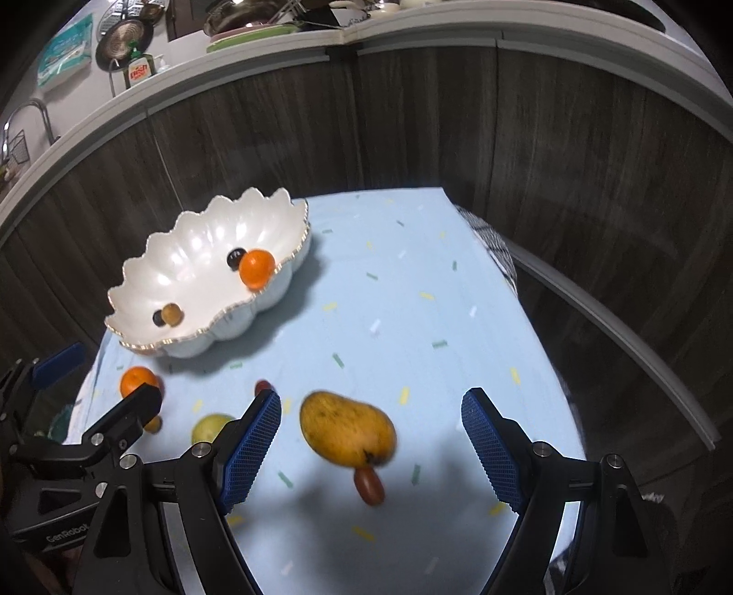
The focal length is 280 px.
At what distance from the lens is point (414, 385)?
0.221 meters

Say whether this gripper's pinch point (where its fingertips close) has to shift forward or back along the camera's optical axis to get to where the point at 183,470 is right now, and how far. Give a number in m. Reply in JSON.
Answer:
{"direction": "back", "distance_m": 0.069}

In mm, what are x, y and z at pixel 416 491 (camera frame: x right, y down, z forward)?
(31, 121, 165)

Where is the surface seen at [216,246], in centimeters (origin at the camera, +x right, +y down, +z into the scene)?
(-23.2, -10.3, 37.2)

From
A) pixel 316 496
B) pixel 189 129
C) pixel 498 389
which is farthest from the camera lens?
pixel 189 129

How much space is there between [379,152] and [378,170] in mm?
50

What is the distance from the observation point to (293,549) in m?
0.139

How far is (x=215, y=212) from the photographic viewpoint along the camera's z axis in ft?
1.209

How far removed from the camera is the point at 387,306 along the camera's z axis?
282 millimetres

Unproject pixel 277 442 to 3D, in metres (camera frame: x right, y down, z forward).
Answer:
(-0.073, 0.100, 0.197)

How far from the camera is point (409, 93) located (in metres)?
0.394

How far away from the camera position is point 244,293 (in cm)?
30.7

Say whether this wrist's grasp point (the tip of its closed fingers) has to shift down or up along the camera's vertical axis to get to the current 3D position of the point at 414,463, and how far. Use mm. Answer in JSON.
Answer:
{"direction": "down", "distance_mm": 69}

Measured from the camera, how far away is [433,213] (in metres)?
0.385

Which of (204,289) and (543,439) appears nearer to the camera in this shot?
(543,439)

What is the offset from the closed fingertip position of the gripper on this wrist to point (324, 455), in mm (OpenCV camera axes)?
(-32, 57, 41)

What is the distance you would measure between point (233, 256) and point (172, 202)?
1.004ft

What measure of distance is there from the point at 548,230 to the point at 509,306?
0.605 ft

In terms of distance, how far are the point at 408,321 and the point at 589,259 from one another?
279 millimetres

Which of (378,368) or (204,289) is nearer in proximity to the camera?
(378,368)

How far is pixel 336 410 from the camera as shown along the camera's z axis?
0.182 m

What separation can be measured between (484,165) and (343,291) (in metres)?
0.301

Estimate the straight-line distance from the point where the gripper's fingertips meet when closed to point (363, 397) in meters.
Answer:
0.095

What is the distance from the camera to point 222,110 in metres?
0.388

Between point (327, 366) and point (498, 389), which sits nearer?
point (498, 389)

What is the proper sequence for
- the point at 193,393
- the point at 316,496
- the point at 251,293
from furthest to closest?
the point at 251,293, the point at 193,393, the point at 316,496

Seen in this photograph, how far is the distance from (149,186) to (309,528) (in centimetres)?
61.2
